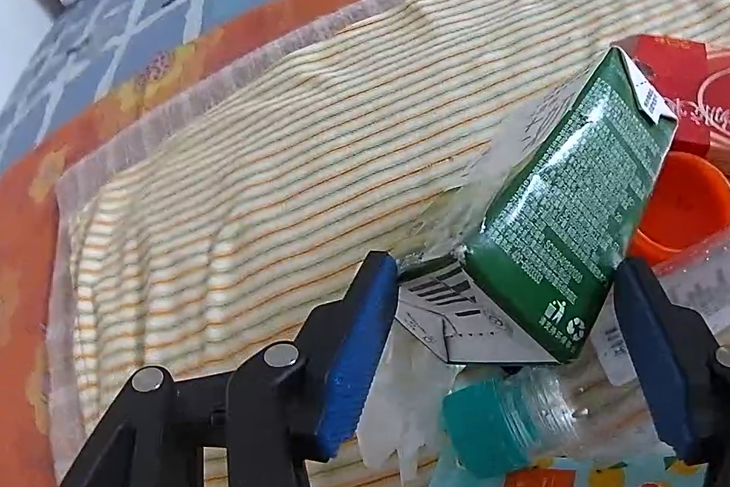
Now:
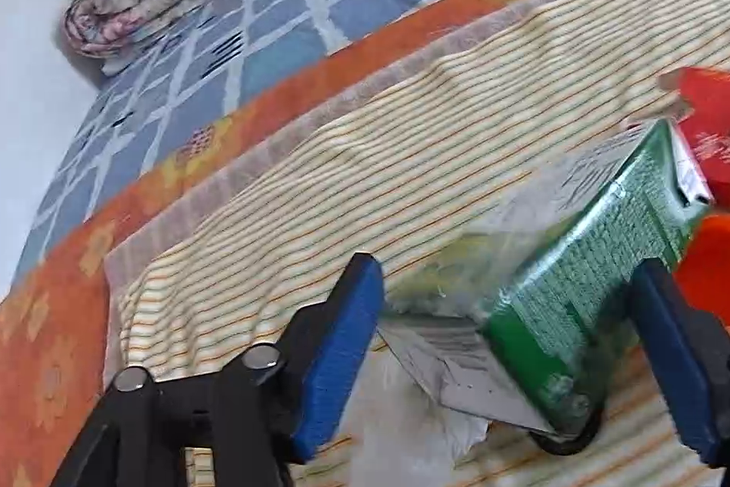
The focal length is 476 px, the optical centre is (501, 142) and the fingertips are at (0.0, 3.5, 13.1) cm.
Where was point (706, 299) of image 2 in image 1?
[671, 230]
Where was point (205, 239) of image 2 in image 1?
[163, 160]
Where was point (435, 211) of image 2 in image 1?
[403, 138]
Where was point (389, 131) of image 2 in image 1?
[358, 61]
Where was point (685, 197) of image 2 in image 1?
[650, 118]
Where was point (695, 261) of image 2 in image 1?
[662, 191]
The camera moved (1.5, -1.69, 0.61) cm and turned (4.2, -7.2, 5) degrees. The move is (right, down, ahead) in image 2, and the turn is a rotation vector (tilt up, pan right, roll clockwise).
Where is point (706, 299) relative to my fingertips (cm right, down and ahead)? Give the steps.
In image 1: (671, 230)
Lens distortion: too large to triangulate
Depth ~ 16.0 cm
Right of the camera ~ 7.7 cm
Down from the camera ~ 5.9 cm
From the fingertips = (right, down, depth) - fingertips = (7.7, 5.9, 16.0) - (0.0, 3.5, 13.1) = (7.7, 2.4, 2.9) cm
Between the fingers? no
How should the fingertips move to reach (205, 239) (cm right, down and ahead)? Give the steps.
In image 1: (163, 160)
Lens distortion: too large to triangulate
Depth ~ 27.6 cm
Right of the camera ~ -20.4 cm
Down from the camera ~ 6.7 cm
From the fingertips = (right, down, depth) - fingertips = (-20.4, 6.7, 27.6) - (0.0, 3.5, 13.1) = (-20.4, 3.2, 14.5) cm
Between the fingers? no
